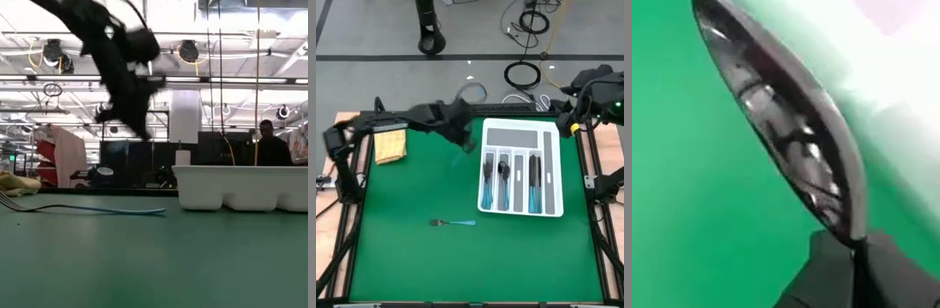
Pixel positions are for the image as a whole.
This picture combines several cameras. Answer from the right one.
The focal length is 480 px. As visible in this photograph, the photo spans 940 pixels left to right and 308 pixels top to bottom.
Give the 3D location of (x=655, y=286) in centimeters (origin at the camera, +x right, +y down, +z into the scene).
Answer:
(-5.5, 5.6, 20.2)

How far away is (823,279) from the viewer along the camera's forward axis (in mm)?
78

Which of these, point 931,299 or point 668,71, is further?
point 668,71

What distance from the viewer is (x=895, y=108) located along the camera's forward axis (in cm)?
21.8

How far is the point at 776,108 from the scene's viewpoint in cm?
9.3

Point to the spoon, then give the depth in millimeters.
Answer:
(776, 124), 94 millimeters

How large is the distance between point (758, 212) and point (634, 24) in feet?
0.323

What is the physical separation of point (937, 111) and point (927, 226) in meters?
0.053

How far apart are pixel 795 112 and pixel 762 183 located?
12.1 centimetres

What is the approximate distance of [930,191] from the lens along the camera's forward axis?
21.7 centimetres

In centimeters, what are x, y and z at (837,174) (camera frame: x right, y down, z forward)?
(1.0, 0.4, 9.4)

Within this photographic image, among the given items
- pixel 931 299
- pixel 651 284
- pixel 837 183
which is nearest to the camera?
pixel 931 299

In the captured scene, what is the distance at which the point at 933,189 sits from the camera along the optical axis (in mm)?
217

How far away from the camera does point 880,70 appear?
0.218 metres

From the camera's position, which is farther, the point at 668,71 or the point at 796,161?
the point at 668,71

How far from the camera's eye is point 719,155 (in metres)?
0.211

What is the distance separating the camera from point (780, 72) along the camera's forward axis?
9.2cm

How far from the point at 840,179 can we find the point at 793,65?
24 millimetres
